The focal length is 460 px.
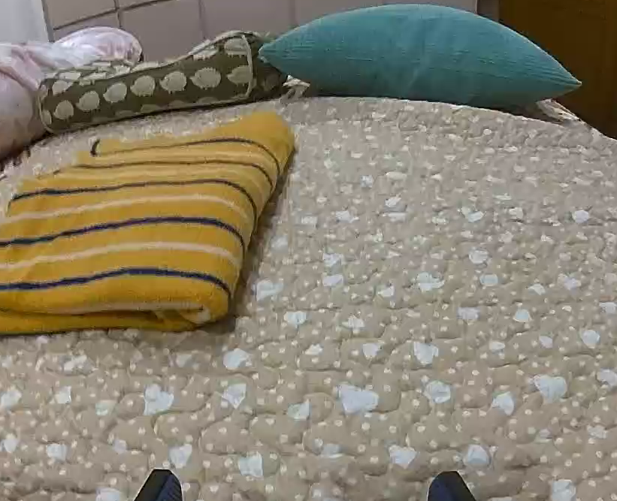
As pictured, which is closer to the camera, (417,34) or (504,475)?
(504,475)

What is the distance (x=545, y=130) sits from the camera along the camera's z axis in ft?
1.633

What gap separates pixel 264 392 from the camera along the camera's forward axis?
0.205 metres

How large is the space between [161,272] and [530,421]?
0.200 m

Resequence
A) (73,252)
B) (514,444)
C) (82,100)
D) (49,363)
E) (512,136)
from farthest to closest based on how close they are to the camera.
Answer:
(82,100), (512,136), (73,252), (49,363), (514,444)

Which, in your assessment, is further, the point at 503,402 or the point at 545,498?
the point at 503,402

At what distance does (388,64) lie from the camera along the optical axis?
579mm

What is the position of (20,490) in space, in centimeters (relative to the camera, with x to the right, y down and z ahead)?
(-13.4, 10.2, 16.0)

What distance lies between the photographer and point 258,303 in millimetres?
263

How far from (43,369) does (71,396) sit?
0.037m

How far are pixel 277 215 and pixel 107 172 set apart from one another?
139 millimetres

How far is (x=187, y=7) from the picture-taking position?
2.003 m

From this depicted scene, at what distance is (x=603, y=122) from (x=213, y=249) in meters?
3.303

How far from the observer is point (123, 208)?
0.287 m

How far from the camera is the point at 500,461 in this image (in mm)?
168

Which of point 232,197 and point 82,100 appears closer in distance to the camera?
point 232,197

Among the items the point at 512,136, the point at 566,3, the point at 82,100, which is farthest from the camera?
the point at 566,3

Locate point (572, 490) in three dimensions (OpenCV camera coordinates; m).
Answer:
(0.112, 0.094, 0.151)

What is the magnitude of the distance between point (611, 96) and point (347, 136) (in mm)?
3024

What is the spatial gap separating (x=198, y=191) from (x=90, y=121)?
542 mm

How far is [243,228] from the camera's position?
11.15 inches

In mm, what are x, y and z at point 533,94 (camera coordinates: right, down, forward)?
(298, -226, 549)

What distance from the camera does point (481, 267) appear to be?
0.284 metres
